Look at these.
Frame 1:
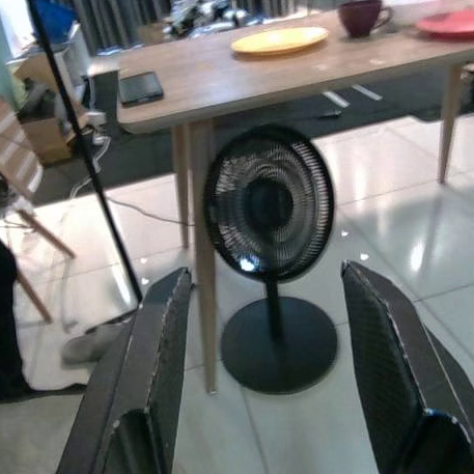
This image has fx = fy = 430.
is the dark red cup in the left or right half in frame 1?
right

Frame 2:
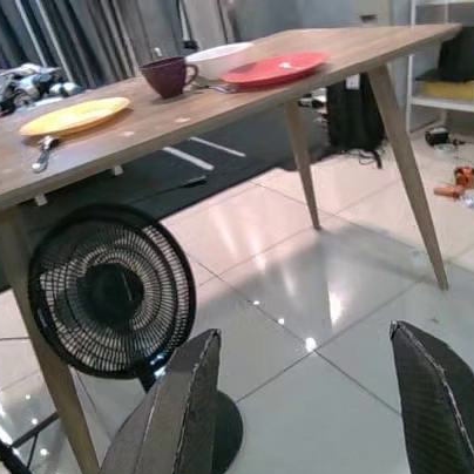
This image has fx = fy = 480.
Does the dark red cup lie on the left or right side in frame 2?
left

